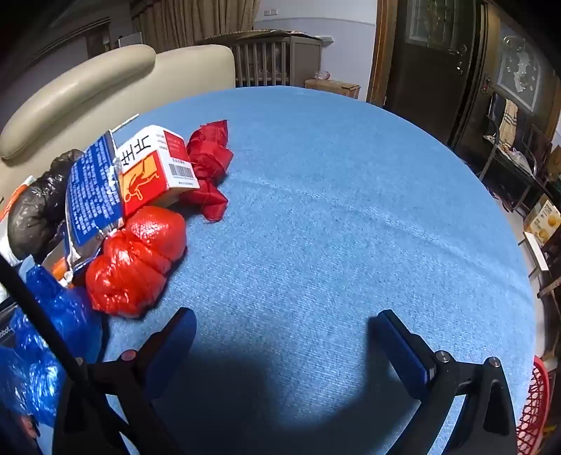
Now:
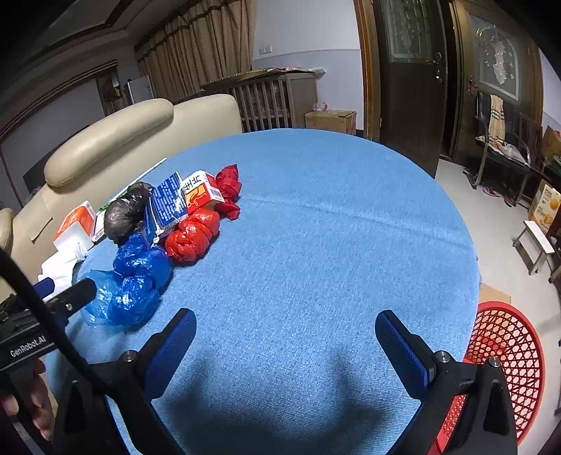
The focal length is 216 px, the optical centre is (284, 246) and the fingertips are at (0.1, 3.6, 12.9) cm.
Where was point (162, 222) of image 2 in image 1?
[77, 236]
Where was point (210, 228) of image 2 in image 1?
[164, 252]
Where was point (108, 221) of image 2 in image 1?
[12, 232]
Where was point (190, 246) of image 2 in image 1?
[120, 298]
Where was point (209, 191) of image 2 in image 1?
[166, 170]
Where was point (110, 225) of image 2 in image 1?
[14, 240]
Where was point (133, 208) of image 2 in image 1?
[47, 201]
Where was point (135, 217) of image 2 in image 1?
[52, 216]
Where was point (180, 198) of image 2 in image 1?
[109, 186]
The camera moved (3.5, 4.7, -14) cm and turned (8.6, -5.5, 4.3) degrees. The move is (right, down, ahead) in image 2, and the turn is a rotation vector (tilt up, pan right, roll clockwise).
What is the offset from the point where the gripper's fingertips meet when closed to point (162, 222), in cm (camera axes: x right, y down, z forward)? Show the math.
In image 1: (77, 236)
Lens distortion: too large to triangulate
Estimated depth ≈ 23.3 cm
Right of the camera ≈ -14.9 cm
Down from the camera ≈ -3.0 cm
From the fingertips = (right, down, depth) - fingertips = (-14.9, -3.0, 23.3) - (0.1, 3.6, 12.9) = (-15.0, -6.6, 10.4) cm
Between the fingers? no
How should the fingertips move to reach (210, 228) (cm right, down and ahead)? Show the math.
In image 1: (164, 252)
Lens distortion: large, but it mostly cancels out here
Without the rotation = (164, 252) rotated by (-8.6, 5.5, -4.3) degrees = (190, 292)
Shift in y = 292 - 228 = 64 px
Pixels from centre = 292 - 246 = 46 px
Depth = (focal length * move down - pixels from centre * move ahead) / shift = (216 * 4.7 - 46 * (-14)) / 64 = (1015.2 - (-644)) / 64 = 1659.2 / 64 = 25.9 cm
Right of the camera ≈ -9.2 cm
Down from the camera ≈ -2.3 cm
From the fingertips = (right, down, depth) - fingertips = (-9.2, -2.3, 25.9) - (0.1, 3.6, 12.9) = (-9.3, -5.9, 13.0) cm
Between the fingers? no
